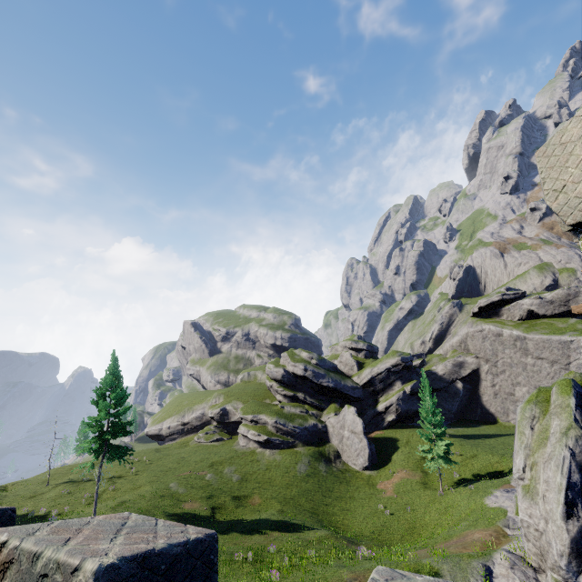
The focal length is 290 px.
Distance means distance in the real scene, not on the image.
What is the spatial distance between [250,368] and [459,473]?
4669cm

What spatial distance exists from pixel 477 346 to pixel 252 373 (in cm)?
4790

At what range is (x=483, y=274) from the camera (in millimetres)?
79312

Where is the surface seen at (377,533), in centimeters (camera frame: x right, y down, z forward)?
(893, 2491, 2991)

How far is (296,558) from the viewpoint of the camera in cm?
2041

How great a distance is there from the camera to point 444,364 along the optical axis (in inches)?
2265

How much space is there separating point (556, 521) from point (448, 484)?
26611 mm

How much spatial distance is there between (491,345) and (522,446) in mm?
43551

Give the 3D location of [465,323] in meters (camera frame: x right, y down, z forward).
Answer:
(37.36, 6.93, 62.44)

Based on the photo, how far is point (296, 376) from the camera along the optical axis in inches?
2176

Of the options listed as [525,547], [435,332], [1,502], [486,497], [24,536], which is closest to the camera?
[24,536]

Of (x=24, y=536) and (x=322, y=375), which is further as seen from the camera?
(x=322, y=375)

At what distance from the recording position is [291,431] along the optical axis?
47875 millimetres

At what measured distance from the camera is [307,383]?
5506 cm

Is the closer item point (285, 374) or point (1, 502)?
point (1, 502)

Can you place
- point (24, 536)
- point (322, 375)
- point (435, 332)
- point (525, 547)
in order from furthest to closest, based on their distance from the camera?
point (435, 332) → point (322, 375) → point (525, 547) → point (24, 536)

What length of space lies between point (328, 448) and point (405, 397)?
1655 centimetres

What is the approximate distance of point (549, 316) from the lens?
171ft

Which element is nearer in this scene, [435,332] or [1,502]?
[1,502]

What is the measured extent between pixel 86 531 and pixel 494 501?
3516cm

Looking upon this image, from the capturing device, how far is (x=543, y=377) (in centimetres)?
4575

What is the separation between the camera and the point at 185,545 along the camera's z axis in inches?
107

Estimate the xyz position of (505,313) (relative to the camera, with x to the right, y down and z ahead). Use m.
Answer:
(41.33, 4.30, 56.16)
